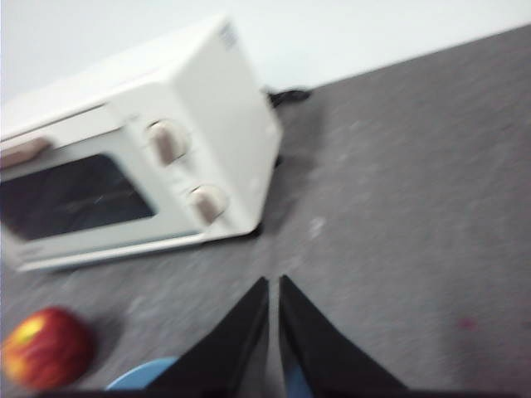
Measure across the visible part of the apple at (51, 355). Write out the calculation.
Physical size ≈ 7.4 cm
Edge pixels: (20, 323), (75, 379)
Size in the image = √((75 - 20)² + (379 - 323)²) = 78 px
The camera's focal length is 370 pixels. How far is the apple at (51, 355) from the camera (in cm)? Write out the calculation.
Depth = focal length × physical size / size in the image = 370 × 7.4 / 78 = 35.1 cm
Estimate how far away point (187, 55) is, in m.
0.329
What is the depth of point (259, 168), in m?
0.425
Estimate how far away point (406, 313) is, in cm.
29.0
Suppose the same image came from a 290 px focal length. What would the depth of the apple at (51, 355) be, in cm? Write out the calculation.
Depth = focal length × physical size / size in the image = 290 × 7.4 / 78 = 27.5 cm
